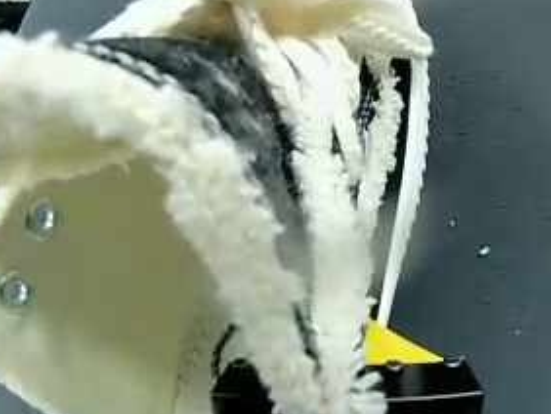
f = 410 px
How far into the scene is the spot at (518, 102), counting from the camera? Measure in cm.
14.2 cm

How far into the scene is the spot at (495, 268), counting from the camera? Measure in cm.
13.9 cm

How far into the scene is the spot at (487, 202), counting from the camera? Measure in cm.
14.2 cm

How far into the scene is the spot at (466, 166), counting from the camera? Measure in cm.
14.5 cm

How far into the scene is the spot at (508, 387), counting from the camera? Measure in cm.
13.3 cm

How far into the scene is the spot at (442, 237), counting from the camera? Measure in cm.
14.5 cm

